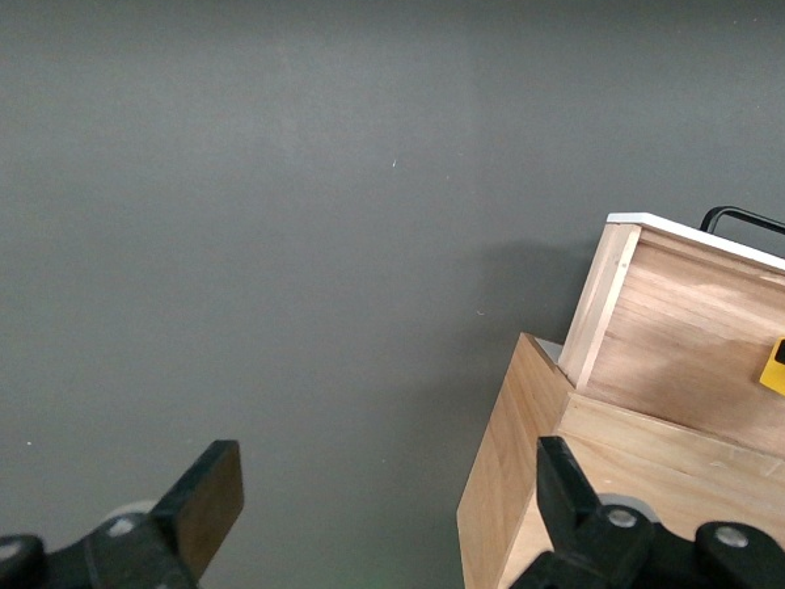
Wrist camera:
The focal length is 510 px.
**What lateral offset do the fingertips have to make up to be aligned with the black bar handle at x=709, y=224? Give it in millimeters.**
right 271 mm

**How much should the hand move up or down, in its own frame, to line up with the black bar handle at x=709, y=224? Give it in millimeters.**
up 86 mm

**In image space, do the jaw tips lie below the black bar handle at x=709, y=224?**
yes

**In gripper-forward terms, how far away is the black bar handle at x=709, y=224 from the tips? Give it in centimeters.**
30.6 cm

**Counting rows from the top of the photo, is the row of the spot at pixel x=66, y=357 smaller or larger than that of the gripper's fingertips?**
smaller

